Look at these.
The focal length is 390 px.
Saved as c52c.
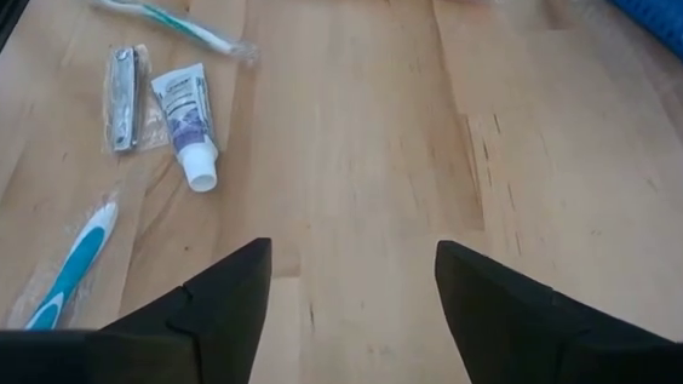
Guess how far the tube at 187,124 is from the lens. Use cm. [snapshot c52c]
21.7 centimeters

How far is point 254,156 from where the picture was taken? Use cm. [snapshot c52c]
22.9 centimeters

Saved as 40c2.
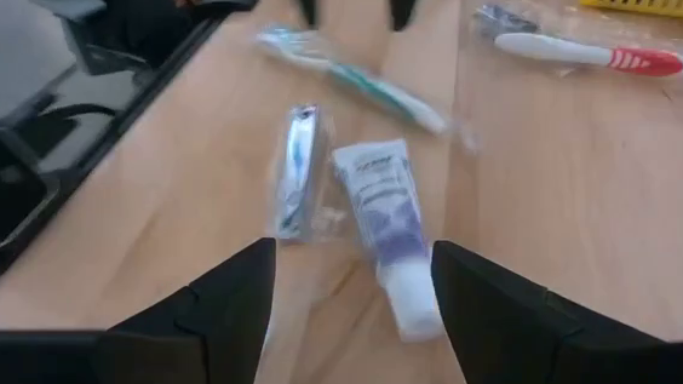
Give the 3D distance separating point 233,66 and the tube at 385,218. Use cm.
18.9 centimeters

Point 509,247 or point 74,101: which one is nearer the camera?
point 509,247

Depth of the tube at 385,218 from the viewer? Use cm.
15.1 centimeters

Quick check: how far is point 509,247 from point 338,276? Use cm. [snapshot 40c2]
6.9 centimeters

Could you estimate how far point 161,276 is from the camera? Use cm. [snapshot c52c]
19.8 centimeters

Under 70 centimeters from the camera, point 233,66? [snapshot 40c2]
yes

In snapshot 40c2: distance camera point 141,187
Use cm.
20.5 centimeters

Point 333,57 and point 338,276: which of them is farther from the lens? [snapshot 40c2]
point 333,57

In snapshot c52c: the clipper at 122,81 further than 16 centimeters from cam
yes

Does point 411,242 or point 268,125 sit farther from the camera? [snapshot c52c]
point 268,125

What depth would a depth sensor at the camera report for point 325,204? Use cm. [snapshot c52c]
21.2 centimeters

